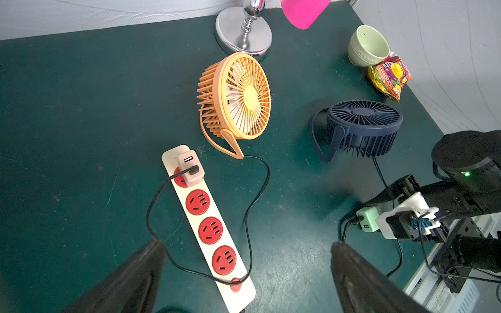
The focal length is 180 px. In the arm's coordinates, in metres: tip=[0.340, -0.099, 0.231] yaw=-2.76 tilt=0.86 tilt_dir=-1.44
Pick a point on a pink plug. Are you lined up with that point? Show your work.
Pink plug: pixel (194, 179)
Spot straight below the gripper: (214, 233)
Error right in the picture ≈ -0.034 m
Error up in the picture ≈ 0.064 m
Picture right, in the arm's axes = (cos(yaw), sin(yaw)) = (cos(-2.76), sin(-2.76)) = (-0.928, -0.372)
Picture up, in the arm's axes = (-sin(yaw), cos(yaw)) = (0.372, -0.928)
Move = error right · picture right + error up · picture up = -0.034 · (-0.928, -0.372) + 0.064 · (0.372, -0.928) = (0.055, -0.047) m
Target = tip + move = (0.340, -0.099) + (0.055, -0.047) = (0.395, -0.146) m
Distance to move = √(0.055² + (-0.047)²) = 0.072 m
Lined up (within 0.02 m)? 0.072 ≥ 0.02, so no
